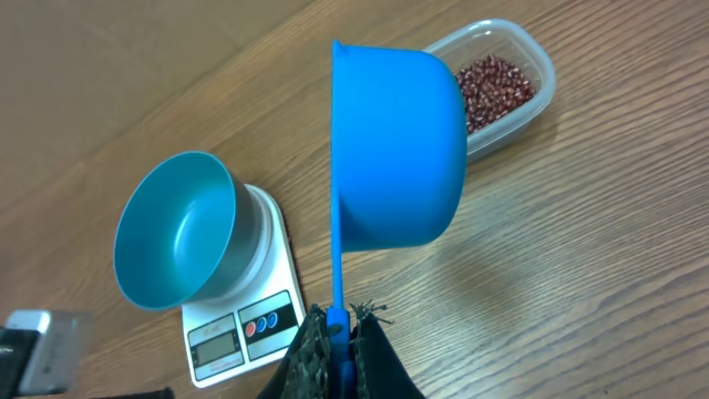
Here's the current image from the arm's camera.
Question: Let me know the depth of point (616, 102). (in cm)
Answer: 33.8 cm

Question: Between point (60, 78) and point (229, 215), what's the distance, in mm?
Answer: 387 mm

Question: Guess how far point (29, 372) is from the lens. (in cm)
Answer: 17.6 cm

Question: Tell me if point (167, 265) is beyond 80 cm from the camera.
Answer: no

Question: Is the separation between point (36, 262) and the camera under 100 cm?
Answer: yes

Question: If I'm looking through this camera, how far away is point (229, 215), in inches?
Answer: 16.8 in

